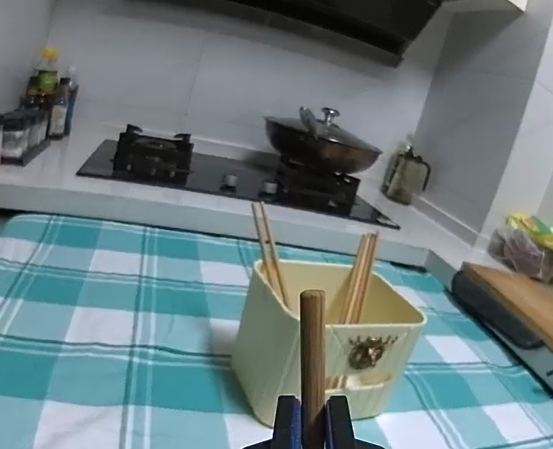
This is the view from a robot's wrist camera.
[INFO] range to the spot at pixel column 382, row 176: 1.533 m
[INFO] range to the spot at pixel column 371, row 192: 1.439 m
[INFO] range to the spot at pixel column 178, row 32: 1.203 m
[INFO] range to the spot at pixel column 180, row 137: 1.104 m
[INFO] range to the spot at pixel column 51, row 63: 1.053 m
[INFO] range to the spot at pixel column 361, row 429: 0.414 m
